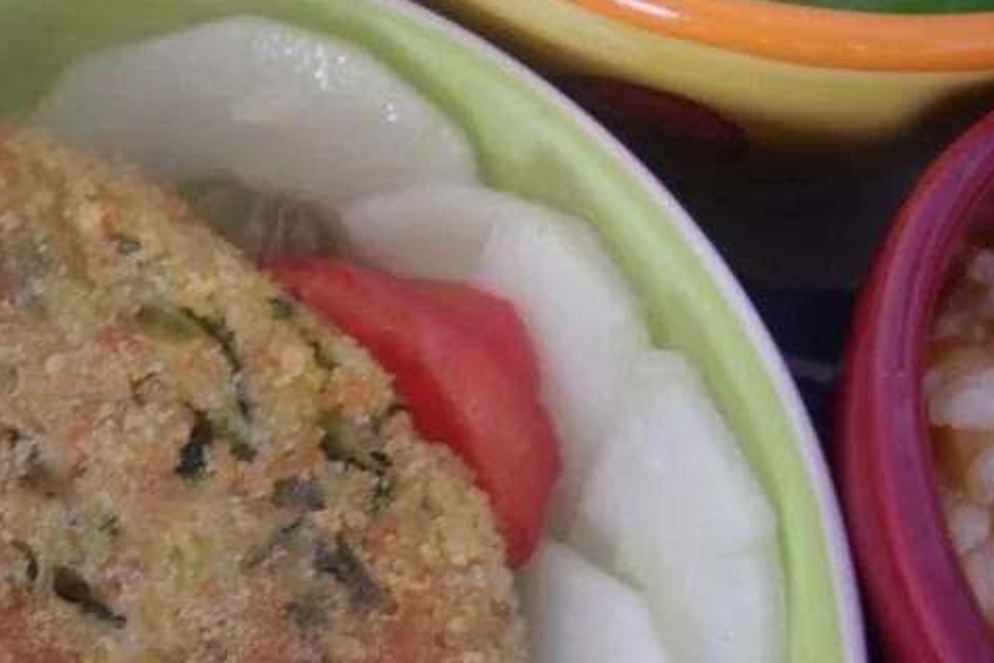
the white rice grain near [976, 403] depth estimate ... 258 mm
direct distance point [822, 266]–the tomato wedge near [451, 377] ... 65 mm
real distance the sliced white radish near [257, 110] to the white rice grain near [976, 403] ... 69 mm
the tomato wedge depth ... 247 mm
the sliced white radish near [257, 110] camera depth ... 264 mm
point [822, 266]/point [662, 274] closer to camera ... point [662, 274]
